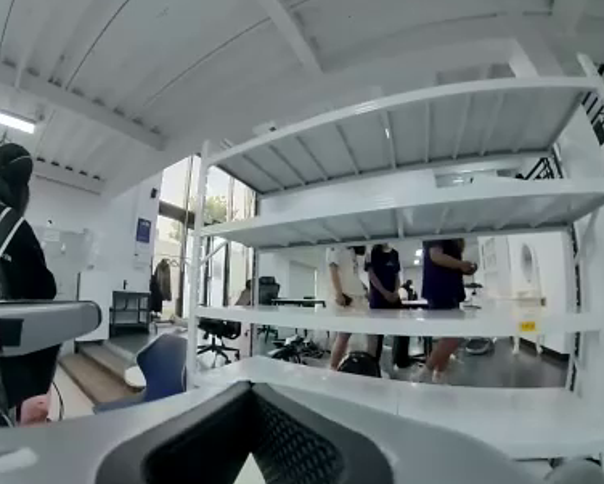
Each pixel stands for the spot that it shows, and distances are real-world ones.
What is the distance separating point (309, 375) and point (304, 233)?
78.2cm

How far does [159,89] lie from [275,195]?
1466 mm

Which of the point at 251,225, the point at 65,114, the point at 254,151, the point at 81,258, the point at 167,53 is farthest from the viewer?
the point at 81,258

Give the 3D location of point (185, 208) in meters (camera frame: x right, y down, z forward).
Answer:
(-2.419, -0.755, 4.737)

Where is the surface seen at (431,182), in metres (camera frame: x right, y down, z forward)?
(2.860, -1.322, 5.226)

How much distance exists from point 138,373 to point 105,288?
2.538m

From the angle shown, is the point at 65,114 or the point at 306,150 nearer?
the point at 306,150

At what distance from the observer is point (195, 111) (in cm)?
213.0

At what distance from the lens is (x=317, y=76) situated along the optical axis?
165.8cm

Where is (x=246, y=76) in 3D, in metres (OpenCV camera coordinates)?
(-0.408, -1.391, 1.817)

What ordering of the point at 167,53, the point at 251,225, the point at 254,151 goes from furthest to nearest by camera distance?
the point at 167,53 > the point at 254,151 > the point at 251,225

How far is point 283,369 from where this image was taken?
1316mm

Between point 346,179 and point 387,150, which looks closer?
point 387,150

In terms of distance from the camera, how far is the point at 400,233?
1227mm

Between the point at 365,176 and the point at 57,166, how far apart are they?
4054mm

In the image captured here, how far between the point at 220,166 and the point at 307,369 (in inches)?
51.36

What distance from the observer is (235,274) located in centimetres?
585.6

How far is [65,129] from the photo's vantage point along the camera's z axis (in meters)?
1.885

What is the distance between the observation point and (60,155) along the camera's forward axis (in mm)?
2256

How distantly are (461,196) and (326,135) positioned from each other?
2.142ft

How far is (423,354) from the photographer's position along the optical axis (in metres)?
2.751

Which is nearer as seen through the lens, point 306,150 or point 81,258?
point 306,150

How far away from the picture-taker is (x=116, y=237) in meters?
3.332
